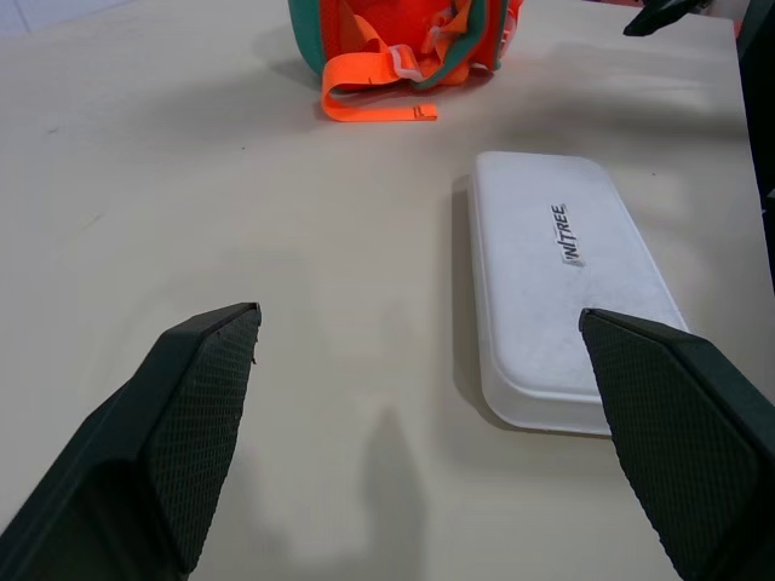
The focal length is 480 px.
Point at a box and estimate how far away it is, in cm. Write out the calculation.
Location: (562, 286)
Endpoints: (475, 299), (666, 284)
Span in pixels = √((666 − 475)² + (299 − 284)²) = 192 px
Actual span ≈ 8.5 cm
Distance from the camera = focal length × actual span ÷ span in pixels = 480 × 8.5 ÷ 192 = 21.2 cm
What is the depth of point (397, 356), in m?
0.210
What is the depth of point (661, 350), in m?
0.074
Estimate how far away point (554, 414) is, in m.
0.172
